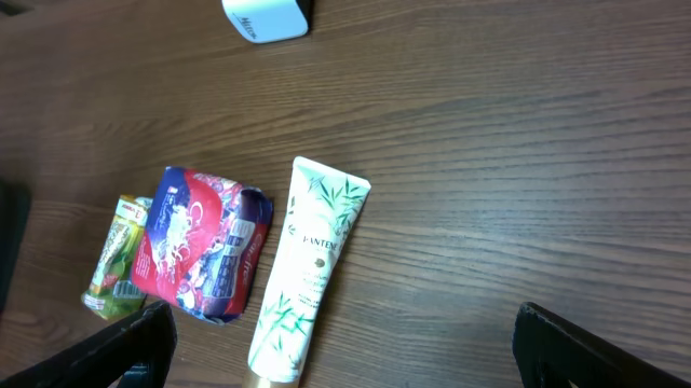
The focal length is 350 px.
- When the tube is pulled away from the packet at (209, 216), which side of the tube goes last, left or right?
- Left.
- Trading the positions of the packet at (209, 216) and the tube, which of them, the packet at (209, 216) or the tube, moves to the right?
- The packet.
